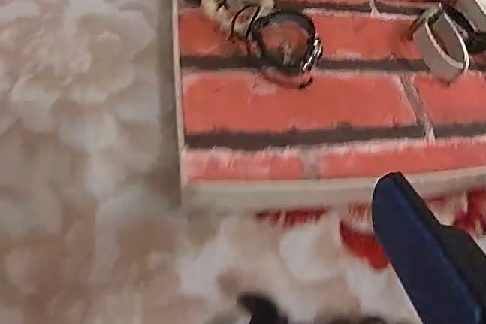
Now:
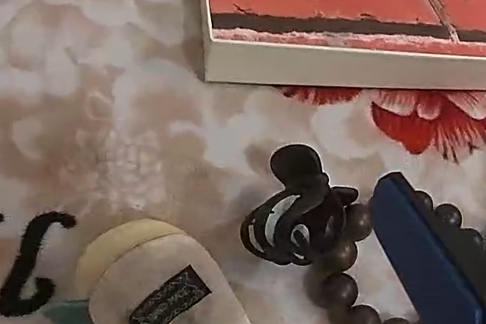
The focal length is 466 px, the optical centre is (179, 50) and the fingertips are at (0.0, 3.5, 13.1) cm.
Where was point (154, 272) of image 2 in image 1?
out of view
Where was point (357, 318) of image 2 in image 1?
out of view
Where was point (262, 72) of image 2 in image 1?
[233, 203]
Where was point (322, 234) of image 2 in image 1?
out of view
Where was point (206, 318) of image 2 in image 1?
out of view
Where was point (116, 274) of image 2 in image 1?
out of view
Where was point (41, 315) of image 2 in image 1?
out of view
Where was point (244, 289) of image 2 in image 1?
out of view
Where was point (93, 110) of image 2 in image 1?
[76, 243]
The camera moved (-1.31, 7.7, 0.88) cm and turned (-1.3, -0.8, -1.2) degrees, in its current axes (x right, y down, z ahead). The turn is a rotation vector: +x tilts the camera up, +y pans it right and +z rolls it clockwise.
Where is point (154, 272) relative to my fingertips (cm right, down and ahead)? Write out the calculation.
Match in image 1: out of view, so can't triangulate
Estimated depth ≈ 15.9 cm
Right of the camera ≈ -0.9 cm
Down from the camera ≈ 8.3 cm
Offset = (right, down, depth) - fingertips = (-0.9, 8.3, 15.9) - (0.0, 3.5, 13.1) = (-0.9, 4.8, 2.8) cm
Between the fingers? no
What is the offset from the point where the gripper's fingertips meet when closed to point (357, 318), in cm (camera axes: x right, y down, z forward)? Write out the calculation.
Match in image 1: out of view, so can't triangulate
Estimated depth ≈ 17.0 cm
Right of the camera ≈ 7.9 cm
Down from the camera ≈ 11.9 cm
Offset = (right, down, depth) - fingertips = (7.9, 11.9, 17.0) - (0.0, 3.5, 13.1) = (7.9, 8.4, 3.9) cm
Between the fingers? no
